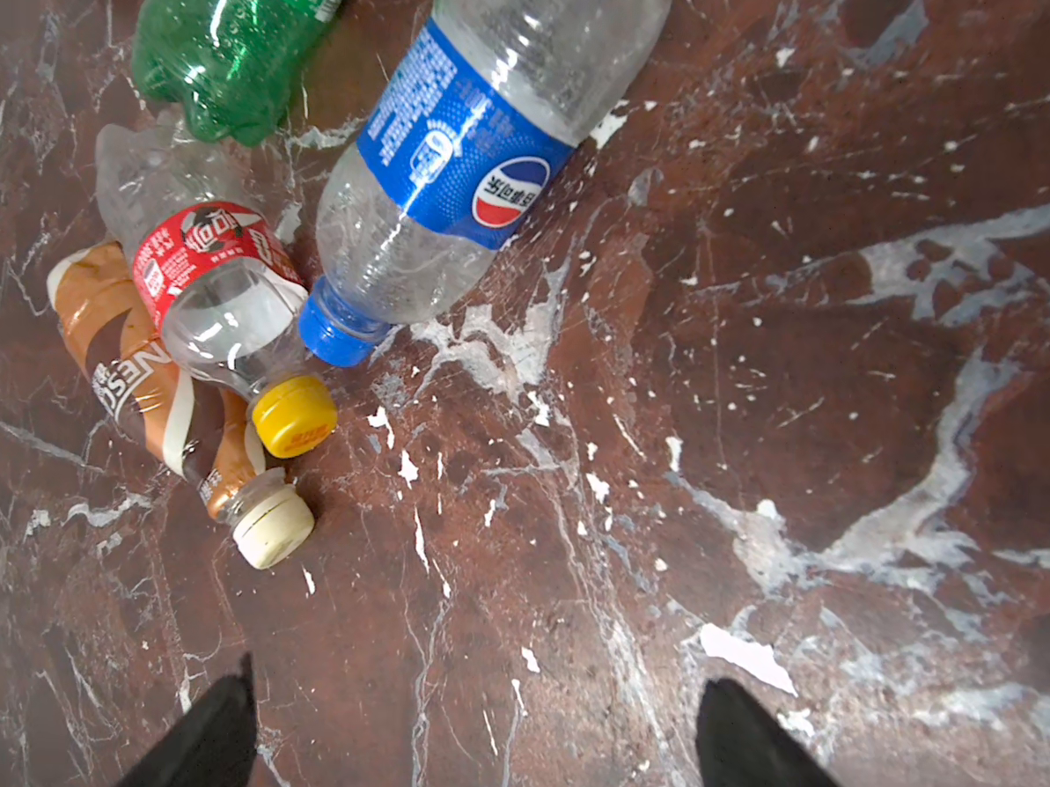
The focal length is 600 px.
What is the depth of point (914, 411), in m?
0.152
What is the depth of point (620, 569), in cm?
19.7
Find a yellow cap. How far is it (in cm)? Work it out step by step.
Pixel: (292, 414)
Edge pixels: (260, 435), (330, 397)
Span in the image = sqrt((330 - 260)**2 + (435 - 397)**2) = 80 px
True span ~ 2.9 cm
Depth = focal length * true span / span in the image = 600 * 2.9 / 80 = 21.8 cm
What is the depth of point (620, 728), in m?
0.198
